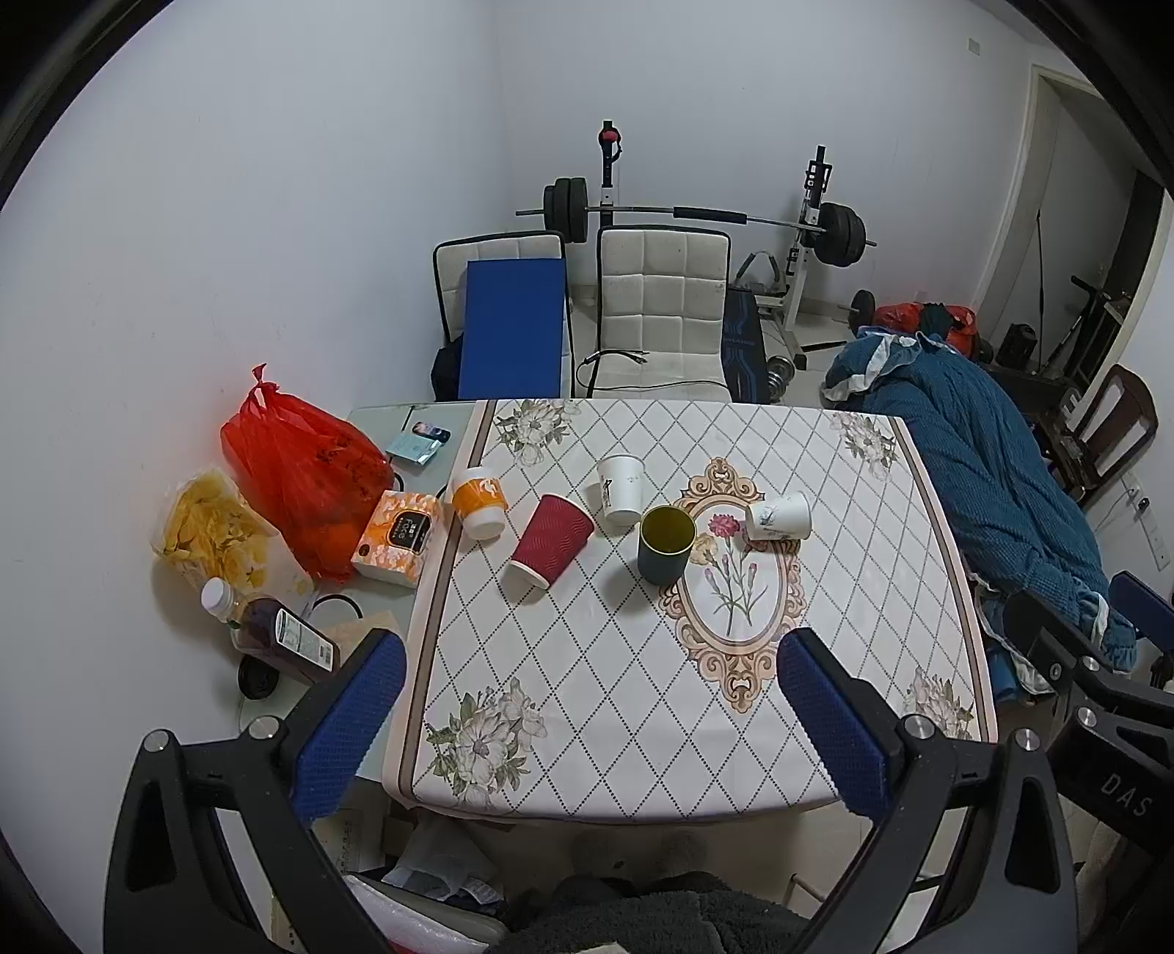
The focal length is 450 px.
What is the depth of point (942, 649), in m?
0.506
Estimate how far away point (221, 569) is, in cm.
39.8
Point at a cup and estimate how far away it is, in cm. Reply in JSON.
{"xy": [666, 528], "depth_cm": 56.2}
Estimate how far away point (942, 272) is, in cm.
215.9
